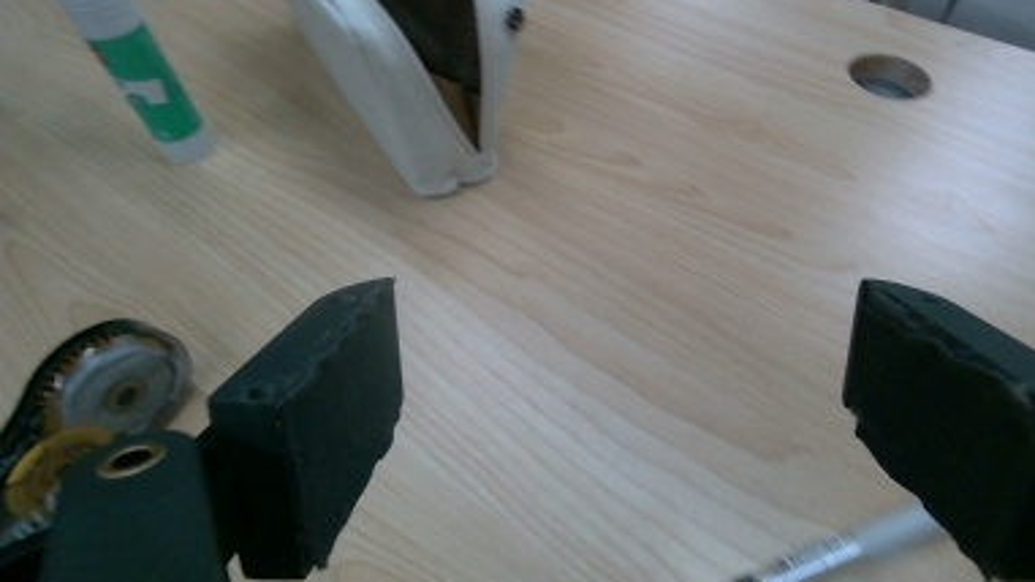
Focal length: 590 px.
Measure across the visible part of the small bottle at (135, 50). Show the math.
Actual size ≈ 2.4 cm
Opposite edges: (109, 70), (153, 39)
Size in pixels = √((153 - 109)² + (70 - 39)²) = 54 px
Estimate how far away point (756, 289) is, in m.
0.262
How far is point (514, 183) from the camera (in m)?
0.302
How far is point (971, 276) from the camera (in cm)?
26.8
